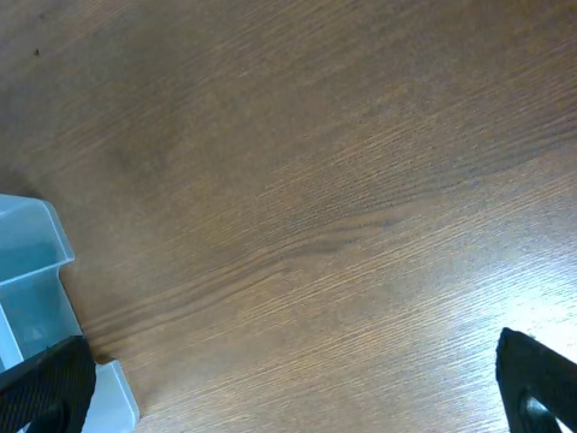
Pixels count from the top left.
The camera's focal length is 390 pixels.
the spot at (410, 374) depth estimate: 330 mm
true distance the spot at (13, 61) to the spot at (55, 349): 396 mm
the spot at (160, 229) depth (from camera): 352 mm
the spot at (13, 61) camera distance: 364 mm
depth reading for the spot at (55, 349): 82 mm
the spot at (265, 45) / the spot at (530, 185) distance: 246 mm
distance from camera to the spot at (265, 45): 333 mm
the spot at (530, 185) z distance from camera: 311 mm
